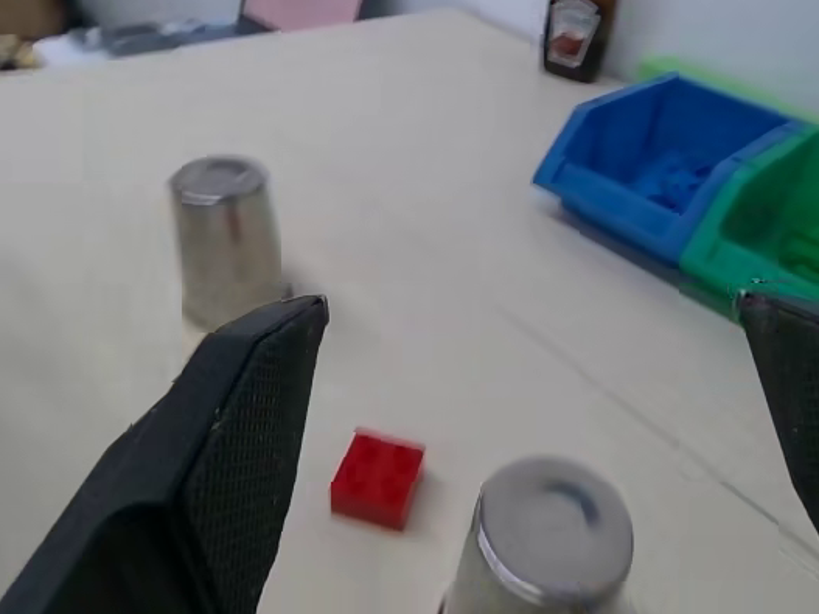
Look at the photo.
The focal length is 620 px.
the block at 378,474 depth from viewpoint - 25.4 cm
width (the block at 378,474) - 3.2 cm
